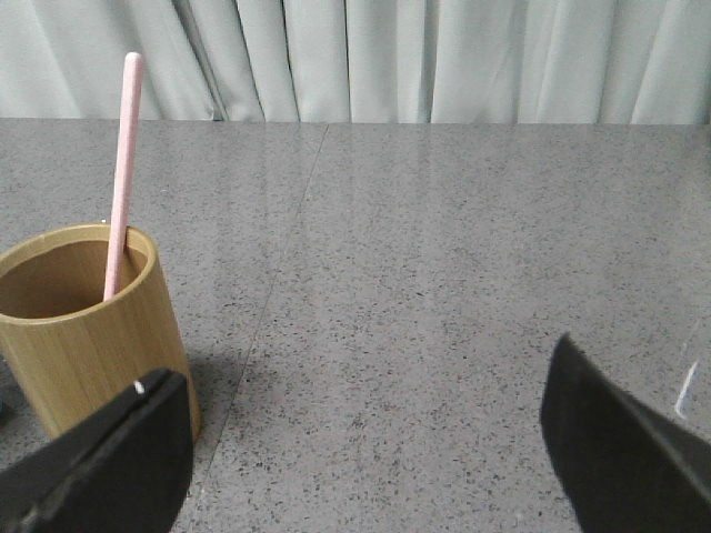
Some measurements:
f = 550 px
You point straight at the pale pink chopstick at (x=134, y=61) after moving 104 millimeters to the left and 65 millimeters up.
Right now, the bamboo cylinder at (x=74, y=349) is 182 millimeters from the gripper tips.
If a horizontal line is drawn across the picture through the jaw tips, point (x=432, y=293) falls above it.
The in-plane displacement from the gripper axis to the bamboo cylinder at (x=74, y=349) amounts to 128 millimeters to the left and 56 millimeters down.
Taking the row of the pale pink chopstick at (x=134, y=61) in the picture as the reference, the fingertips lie below it.
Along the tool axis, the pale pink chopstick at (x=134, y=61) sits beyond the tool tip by 170 millimeters.
